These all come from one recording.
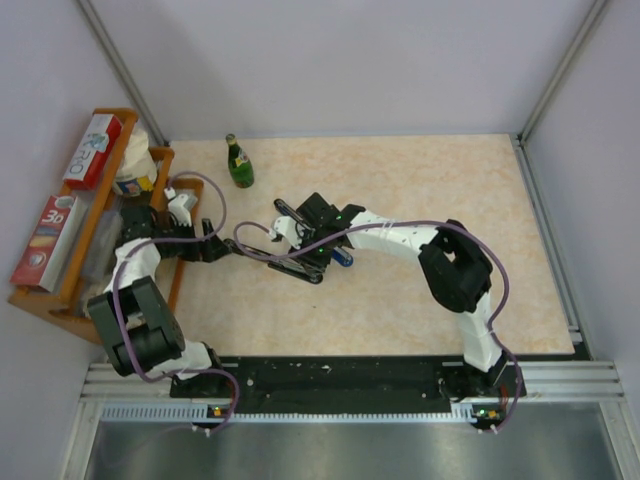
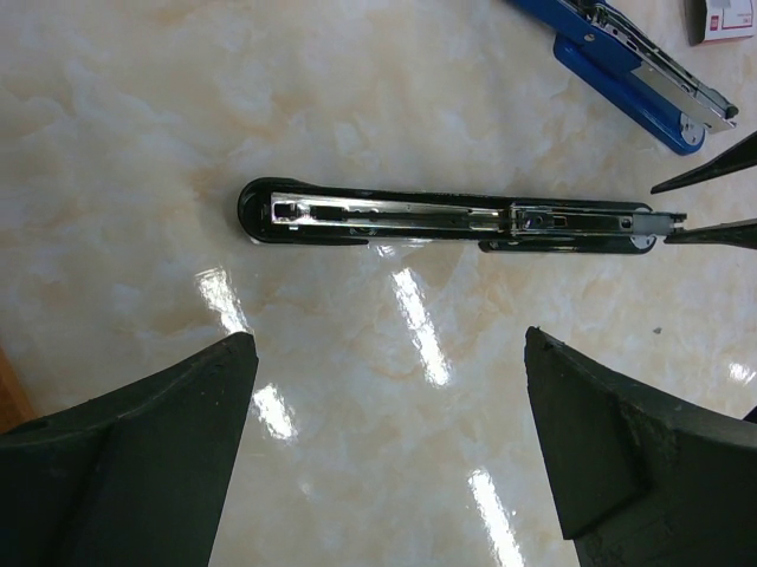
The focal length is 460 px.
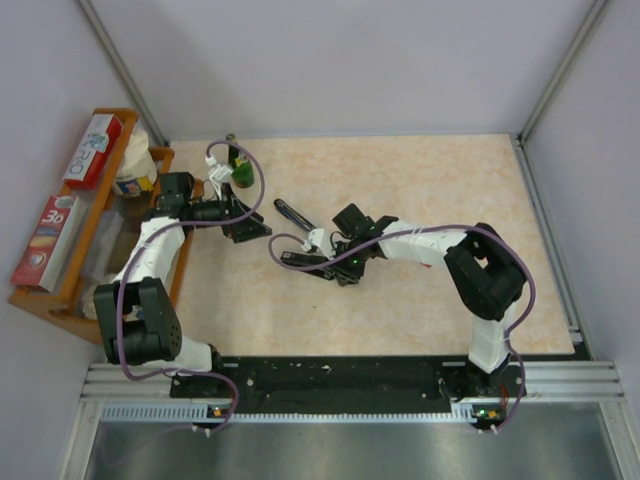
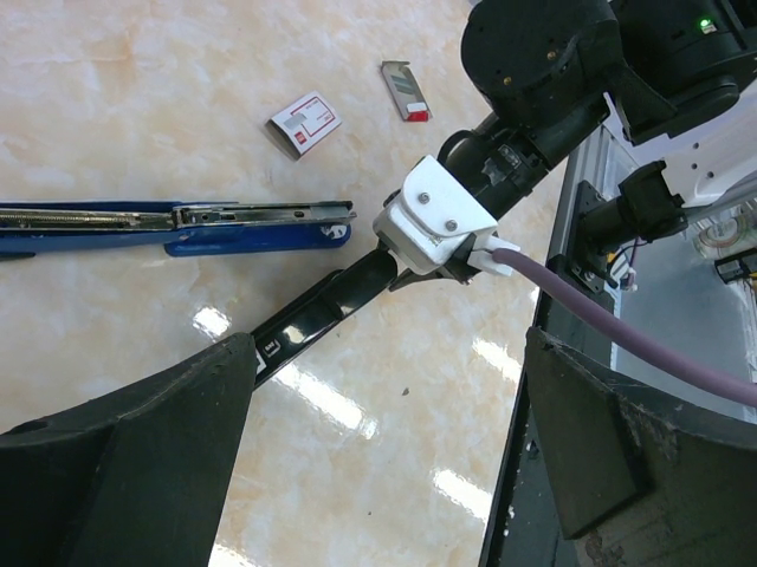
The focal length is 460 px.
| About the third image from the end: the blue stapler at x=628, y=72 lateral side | right |
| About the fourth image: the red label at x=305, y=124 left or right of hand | left |
